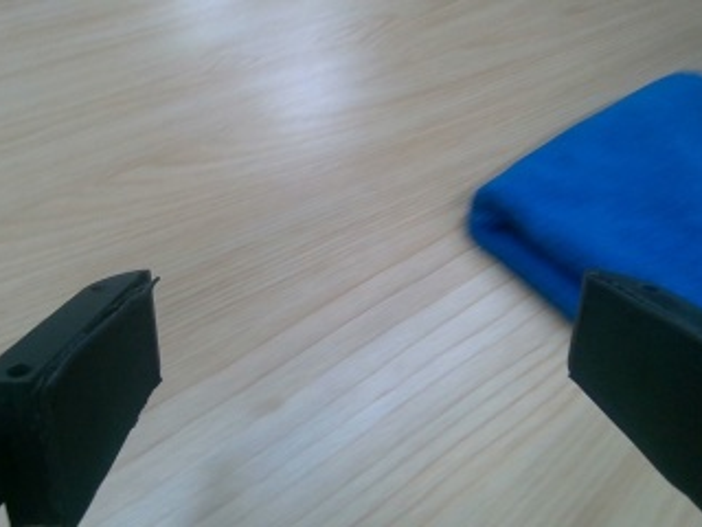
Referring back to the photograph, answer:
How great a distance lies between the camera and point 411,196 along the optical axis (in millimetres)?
215

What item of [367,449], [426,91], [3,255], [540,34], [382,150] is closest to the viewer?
[367,449]

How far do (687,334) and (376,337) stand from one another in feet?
0.354

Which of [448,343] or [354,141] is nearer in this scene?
[448,343]

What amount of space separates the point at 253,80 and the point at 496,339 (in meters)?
0.181

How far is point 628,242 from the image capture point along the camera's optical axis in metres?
0.201

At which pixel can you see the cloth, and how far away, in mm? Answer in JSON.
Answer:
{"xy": [646, 187], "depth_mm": 221}

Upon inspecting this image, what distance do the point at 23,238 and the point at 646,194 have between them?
26.4 cm

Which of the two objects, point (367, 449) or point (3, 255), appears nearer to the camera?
point (367, 449)

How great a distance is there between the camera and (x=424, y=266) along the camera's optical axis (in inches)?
7.62

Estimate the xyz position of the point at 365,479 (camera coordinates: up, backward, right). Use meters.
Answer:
(-0.065, -0.144, 0.004)

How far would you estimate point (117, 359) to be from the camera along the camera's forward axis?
75 mm

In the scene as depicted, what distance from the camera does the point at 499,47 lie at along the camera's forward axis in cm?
29.7

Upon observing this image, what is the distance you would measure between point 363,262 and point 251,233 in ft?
0.154

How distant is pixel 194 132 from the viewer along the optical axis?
22.4 cm

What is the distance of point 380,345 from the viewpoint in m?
0.171

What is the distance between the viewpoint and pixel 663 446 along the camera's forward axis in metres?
0.079

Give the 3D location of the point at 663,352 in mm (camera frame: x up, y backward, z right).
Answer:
(-14, -79, 49)
